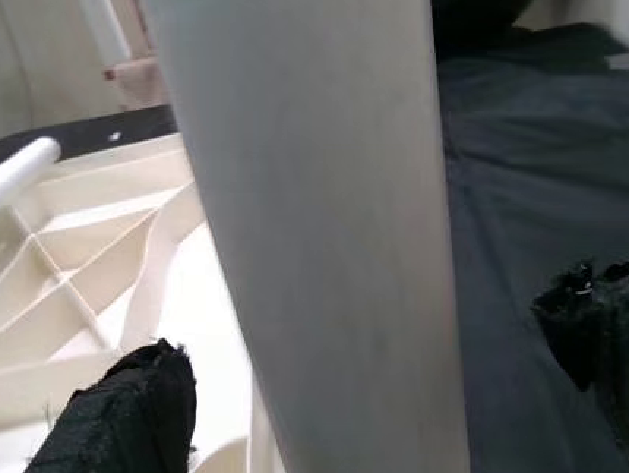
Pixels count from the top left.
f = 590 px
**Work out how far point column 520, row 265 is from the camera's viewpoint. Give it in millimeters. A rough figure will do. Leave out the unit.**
337

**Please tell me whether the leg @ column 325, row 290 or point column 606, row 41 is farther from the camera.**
point column 606, row 41

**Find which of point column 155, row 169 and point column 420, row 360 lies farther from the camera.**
point column 155, row 169

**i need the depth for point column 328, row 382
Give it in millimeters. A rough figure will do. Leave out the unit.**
82

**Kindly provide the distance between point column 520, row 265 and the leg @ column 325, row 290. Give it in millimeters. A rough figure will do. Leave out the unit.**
283

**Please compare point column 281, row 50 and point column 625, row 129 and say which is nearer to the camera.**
point column 281, row 50

